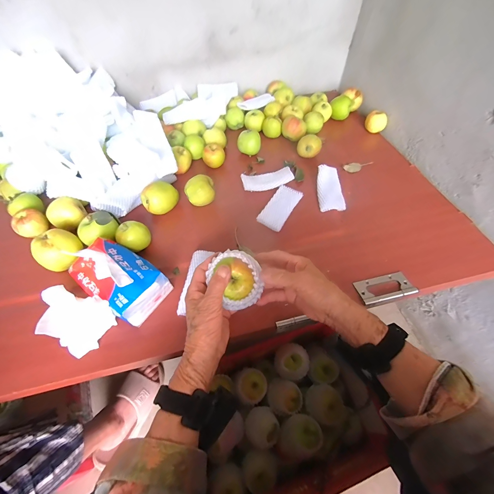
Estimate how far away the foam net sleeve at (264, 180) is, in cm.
58.9
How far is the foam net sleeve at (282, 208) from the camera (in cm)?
54.2
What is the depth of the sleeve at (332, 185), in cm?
56.3
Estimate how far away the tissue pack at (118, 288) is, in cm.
41.3
